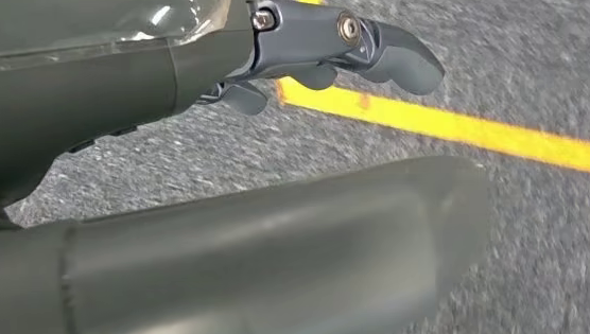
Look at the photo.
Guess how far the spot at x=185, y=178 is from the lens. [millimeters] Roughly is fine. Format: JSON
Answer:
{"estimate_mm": 421}
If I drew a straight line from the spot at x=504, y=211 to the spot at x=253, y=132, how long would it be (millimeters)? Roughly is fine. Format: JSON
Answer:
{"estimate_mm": 238}
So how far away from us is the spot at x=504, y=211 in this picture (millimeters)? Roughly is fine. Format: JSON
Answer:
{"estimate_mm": 395}
